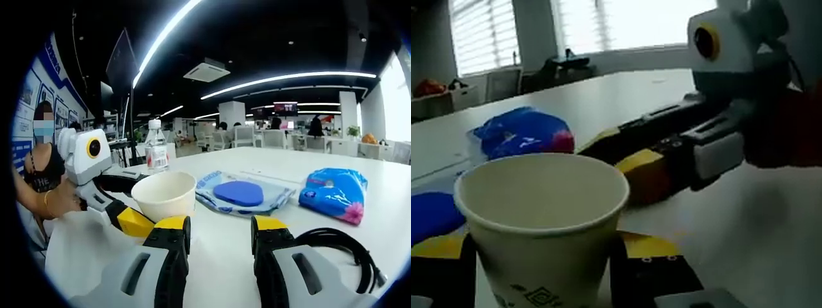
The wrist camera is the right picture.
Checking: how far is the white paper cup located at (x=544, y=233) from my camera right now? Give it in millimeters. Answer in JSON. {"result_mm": 80}
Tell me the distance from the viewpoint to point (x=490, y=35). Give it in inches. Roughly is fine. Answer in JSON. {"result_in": 122}
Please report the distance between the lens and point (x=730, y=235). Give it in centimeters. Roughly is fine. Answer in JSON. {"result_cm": 19}
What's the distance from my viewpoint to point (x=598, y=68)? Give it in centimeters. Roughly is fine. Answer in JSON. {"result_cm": 253}
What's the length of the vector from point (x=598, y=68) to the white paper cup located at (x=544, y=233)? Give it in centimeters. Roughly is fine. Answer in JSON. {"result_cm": 261}
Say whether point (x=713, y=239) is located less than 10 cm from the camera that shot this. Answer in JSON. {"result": false}
